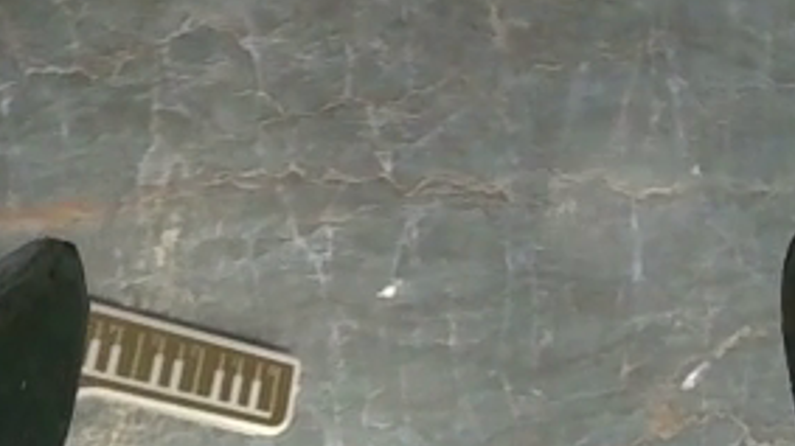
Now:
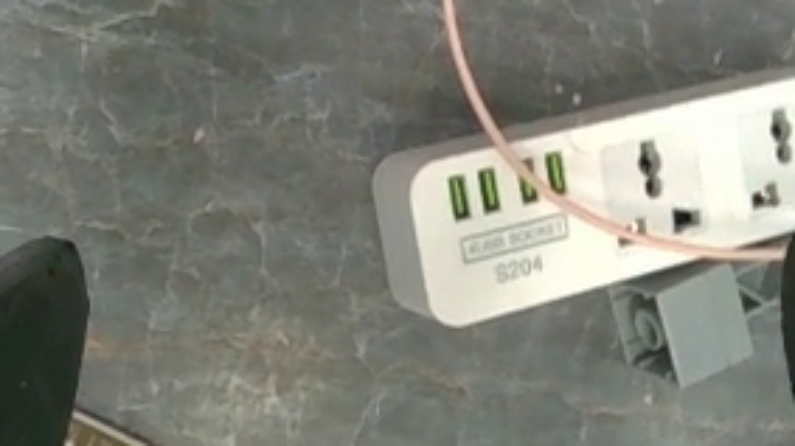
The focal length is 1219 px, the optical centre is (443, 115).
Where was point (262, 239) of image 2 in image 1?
[255, 57]
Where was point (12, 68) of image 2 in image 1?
out of view
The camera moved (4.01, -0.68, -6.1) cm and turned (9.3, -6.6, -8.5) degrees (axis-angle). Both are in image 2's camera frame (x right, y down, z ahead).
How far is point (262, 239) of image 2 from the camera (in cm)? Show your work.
In image 1: (255, 57)
Lens distortion: small
With the camera's turn undone = (255, 57) rotated by (-9.3, 6.6, 8.5) degrees = (392, 238)
Shift in x = 392 - 262 = 130 px
Pixels from centre = 392 - 443 = -51 px
Depth = (focal length × move right - pixels from centre × move ahead) / shift = (1219 × 4.01 - (-51) × (-6.1)) / 130 = (4888.19 - 311.1) / 130 = 4577.09 / 130 = 35.2 cm
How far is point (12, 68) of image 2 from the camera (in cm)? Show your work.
In image 1: out of view, so can't triangulate
Estimated depth ≈ 32.6 cm
